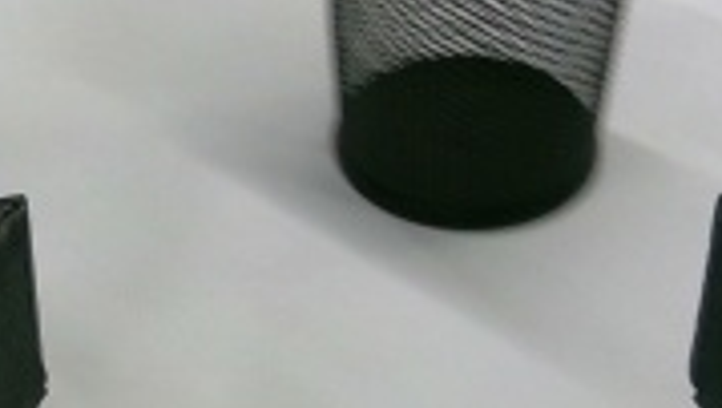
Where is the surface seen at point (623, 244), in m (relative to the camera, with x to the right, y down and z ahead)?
(0.073, 0.011, 0.252)

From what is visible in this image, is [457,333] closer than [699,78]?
Yes

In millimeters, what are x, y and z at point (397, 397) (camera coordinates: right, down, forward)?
(8, 47, 214)

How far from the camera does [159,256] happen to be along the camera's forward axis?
0.25 m

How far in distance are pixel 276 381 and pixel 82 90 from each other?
147 millimetres

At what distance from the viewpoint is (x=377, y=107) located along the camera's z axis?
0.794 feet

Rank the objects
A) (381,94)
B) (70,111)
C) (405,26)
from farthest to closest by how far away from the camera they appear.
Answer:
1. (70,111)
2. (381,94)
3. (405,26)

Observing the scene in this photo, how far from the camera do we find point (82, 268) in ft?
0.80

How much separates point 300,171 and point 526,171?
2.77 inches

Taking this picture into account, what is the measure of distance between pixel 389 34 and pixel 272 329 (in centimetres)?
8.2

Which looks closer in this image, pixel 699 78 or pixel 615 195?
pixel 615 195

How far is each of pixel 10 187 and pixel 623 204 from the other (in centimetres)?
18.8

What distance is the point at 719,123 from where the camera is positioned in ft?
0.96

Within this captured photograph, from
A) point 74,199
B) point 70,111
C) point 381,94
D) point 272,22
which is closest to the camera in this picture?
point 381,94

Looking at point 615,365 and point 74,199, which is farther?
point 74,199

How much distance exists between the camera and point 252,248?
251mm

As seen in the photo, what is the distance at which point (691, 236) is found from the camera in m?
0.26

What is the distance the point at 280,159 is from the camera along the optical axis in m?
0.28

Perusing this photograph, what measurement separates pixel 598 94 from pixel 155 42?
0.17 m

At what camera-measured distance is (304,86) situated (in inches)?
12.19

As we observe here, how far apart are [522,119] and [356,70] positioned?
1.82 inches

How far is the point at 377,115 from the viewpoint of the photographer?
0.801 feet

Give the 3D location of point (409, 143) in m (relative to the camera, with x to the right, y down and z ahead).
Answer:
(0.013, -0.017, 0.244)
